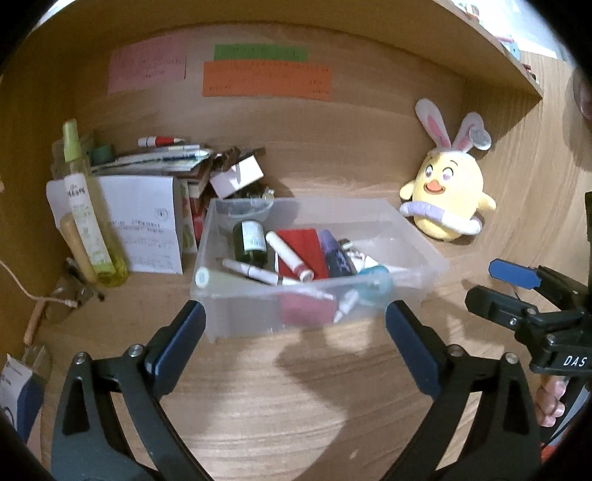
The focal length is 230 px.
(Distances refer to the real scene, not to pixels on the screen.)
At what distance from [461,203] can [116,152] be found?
2.007 feet

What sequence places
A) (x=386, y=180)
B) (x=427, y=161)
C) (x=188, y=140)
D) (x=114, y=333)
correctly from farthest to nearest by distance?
(x=386, y=180) > (x=427, y=161) > (x=188, y=140) > (x=114, y=333)

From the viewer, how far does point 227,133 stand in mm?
329

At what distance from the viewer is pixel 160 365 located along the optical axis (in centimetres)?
6.1

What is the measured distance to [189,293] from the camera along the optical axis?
248mm

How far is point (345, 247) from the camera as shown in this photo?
28.5 centimetres

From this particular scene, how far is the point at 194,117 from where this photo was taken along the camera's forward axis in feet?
0.984

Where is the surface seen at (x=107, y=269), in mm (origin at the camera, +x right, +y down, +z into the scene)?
(-243, 38, 217)

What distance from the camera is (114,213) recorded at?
212mm

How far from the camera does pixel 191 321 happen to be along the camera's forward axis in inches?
3.53

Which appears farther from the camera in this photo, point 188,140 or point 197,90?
point 188,140

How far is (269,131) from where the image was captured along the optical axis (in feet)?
1.130

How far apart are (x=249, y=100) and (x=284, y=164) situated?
5.05 inches

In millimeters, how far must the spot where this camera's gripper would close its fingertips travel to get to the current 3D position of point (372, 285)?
96

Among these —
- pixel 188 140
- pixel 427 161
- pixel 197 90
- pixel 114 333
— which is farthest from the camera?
pixel 427 161

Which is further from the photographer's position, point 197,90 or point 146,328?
point 197,90

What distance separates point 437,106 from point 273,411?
22.32 inches

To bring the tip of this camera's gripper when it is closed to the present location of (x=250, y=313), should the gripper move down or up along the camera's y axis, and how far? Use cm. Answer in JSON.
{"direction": "down", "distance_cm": 2.7}

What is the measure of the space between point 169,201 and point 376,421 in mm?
297

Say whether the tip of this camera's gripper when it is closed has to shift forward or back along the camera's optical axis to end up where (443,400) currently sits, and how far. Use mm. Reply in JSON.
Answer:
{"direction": "back", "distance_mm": 88}

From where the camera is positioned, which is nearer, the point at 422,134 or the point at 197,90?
the point at 197,90

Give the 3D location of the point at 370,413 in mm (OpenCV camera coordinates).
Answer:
(65, 152, 149)

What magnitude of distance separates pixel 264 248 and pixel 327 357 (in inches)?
5.48

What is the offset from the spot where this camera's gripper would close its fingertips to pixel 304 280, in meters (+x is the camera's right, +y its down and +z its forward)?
(0.009, 0.006, 0.096)

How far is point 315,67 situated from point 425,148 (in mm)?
287

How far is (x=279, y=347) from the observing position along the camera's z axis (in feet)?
0.674

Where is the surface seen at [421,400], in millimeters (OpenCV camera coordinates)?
(122, 154, 153)
